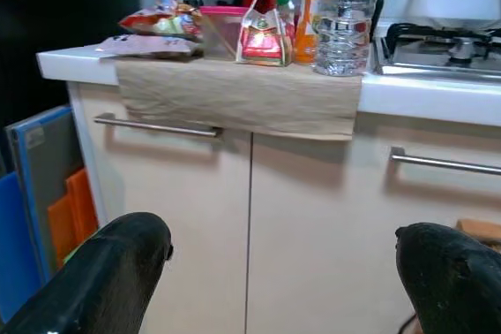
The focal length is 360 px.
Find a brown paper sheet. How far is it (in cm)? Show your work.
Location: (235, 95)
Opposite edges: (232, 128), (238, 64)
Size in pixels = √((238 − 232)² + (128 − 64)²) = 64 px
Physical size ≈ 8.6 cm
Distance = focal length × physical size / size in pixels = 360 × 8.6 / 64 = 48.4 cm
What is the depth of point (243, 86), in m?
0.477
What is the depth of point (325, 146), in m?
0.490
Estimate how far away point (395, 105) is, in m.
0.429
